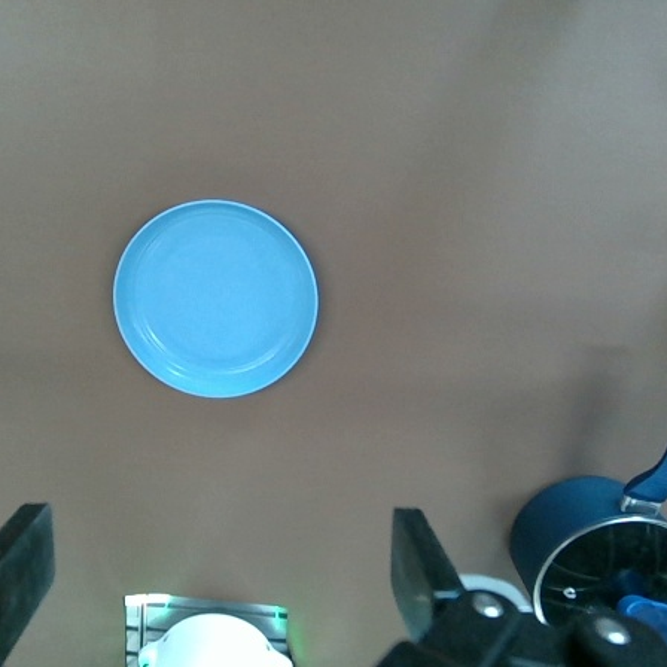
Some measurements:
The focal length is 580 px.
Input: What's the move from fingertips to the blue plate at (215, 300), per gripper axis? Reply in plain English.
Output: You'd move 36 mm to the left, 23 mm up and 419 mm forward.
